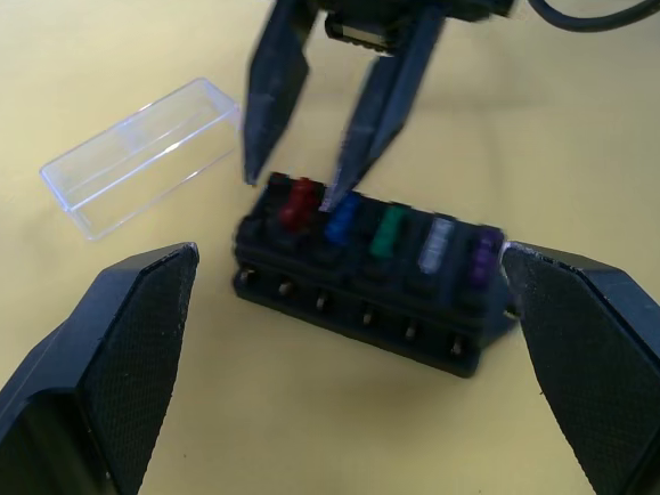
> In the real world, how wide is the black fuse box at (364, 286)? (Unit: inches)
roughly 2.0 in
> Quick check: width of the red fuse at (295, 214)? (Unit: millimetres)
About 10 mm across.
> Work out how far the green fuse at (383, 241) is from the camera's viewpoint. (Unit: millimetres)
That's 158 mm.
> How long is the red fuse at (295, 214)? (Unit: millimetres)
Roughly 20 mm.
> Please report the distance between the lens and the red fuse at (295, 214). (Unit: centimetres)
Its depth is about 16.5 cm.
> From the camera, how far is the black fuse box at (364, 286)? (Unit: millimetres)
Estimated at 157 mm.
